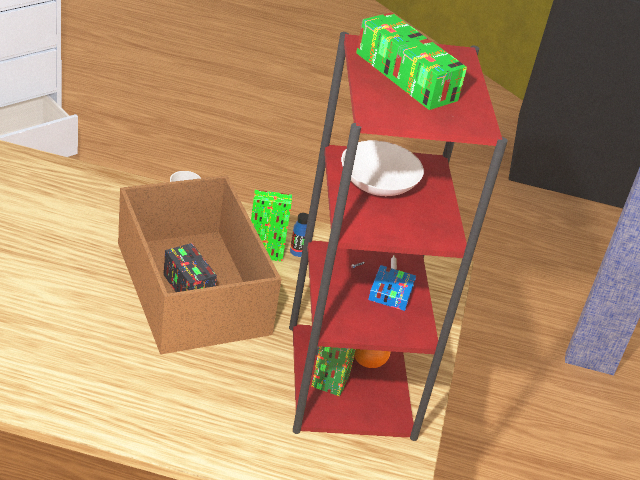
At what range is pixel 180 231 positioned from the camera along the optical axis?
8.897 feet

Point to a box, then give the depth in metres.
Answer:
(187, 269), 2.518 metres

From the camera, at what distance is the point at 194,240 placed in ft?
8.93

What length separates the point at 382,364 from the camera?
95.78 inches

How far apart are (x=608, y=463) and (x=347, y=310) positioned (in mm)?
1347

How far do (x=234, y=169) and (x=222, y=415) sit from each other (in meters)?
1.84

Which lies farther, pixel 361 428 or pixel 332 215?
pixel 361 428

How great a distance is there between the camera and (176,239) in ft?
8.90

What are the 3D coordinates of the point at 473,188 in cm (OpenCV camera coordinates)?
(57.4, -19.3, 416.2)

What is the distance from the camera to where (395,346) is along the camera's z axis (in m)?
2.16

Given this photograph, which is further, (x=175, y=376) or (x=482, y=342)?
(x=482, y=342)

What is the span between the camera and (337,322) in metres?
2.19

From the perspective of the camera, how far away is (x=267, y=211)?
261.4cm

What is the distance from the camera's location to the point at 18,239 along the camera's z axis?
2.64 meters

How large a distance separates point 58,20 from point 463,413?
5.710 ft

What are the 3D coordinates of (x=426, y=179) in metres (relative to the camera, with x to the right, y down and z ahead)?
(0.208, -0.118, 2.173)

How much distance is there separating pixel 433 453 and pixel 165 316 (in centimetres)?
62.9

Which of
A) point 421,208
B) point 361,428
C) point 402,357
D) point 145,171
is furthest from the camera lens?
point 145,171
